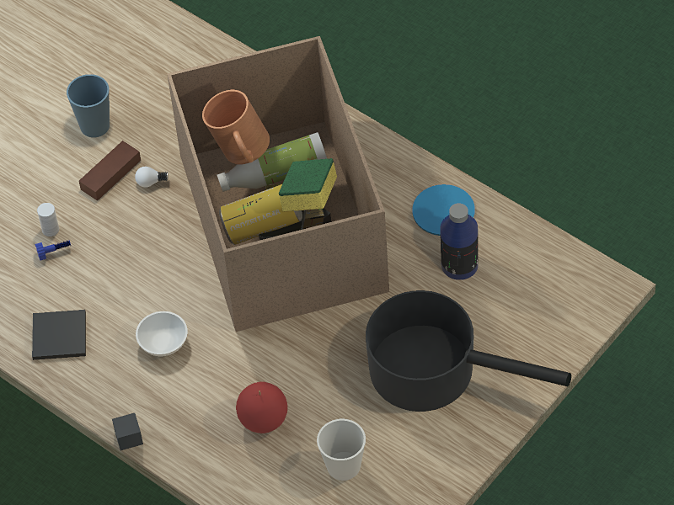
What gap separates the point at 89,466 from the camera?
4.818m

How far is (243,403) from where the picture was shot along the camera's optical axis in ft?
12.895

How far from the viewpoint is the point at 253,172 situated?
4143mm

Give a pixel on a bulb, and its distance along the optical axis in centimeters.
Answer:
[149, 176], 424.9 centimeters

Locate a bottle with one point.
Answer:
(273, 164)

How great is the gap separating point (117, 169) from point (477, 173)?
1.129 metres

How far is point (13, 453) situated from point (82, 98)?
0.849 m

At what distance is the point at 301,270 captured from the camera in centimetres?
400.6

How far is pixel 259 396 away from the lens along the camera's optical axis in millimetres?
3926

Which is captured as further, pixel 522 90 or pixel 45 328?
pixel 522 90

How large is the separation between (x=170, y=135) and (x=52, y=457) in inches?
32.15

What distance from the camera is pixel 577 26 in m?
5.403

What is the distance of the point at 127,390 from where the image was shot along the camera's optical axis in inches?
158.82

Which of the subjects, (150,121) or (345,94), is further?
(345,94)

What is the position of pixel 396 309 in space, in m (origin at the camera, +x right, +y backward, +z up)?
(0.095, -4.025, -0.091)

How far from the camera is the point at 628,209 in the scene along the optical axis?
5.112 meters

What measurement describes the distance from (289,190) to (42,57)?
70.2cm

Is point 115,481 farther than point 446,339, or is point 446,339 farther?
point 115,481

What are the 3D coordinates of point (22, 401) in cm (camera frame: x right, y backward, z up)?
(-61.2, -491.3, -28.9)
